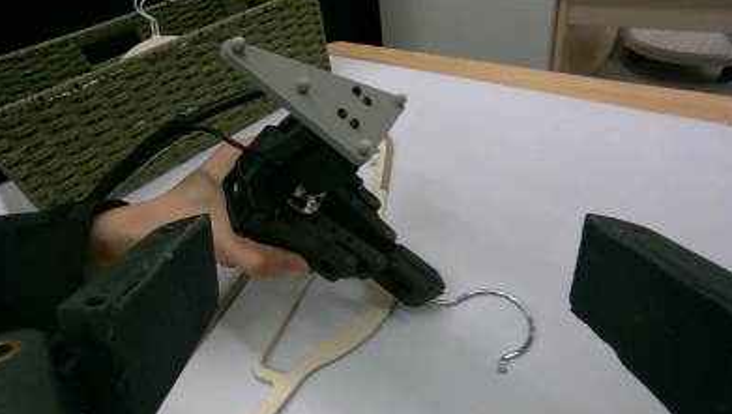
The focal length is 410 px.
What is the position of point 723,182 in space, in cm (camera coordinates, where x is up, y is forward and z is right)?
(1.7, 29.0, 25.2)

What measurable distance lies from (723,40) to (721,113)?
1.573 metres

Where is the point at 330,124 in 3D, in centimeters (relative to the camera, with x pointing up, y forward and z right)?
(3.6, 17.6, -1.5)

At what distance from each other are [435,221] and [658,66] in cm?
185.1

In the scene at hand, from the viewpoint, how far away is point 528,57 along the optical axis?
1468 mm

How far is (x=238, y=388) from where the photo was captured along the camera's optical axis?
23.0 centimetres

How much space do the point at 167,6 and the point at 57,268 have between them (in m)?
0.527

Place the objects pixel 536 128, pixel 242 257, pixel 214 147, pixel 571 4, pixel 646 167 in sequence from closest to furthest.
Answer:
pixel 242 257 → pixel 646 167 → pixel 536 128 → pixel 214 147 → pixel 571 4

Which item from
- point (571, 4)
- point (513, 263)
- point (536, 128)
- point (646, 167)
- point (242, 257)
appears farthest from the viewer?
point (571, 4)

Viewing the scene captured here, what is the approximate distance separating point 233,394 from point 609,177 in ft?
1.000

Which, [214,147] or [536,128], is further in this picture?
[214,147]

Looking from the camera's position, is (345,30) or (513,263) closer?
(513,263)

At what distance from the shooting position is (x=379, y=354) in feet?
0.764

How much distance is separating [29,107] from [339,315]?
32.0 centimetres

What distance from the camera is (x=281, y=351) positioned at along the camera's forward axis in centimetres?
24.5

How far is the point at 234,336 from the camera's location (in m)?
0.258

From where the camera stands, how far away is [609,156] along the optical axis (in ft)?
1.093

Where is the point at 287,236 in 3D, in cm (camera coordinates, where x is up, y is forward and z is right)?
(-1.5, 20.9, -4.0)

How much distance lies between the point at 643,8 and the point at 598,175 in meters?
1.229

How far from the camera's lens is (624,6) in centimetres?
123.3

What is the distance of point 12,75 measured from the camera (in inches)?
19.90

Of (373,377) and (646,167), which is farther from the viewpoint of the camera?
(646,167)

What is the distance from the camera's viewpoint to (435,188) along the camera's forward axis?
34.1 cm
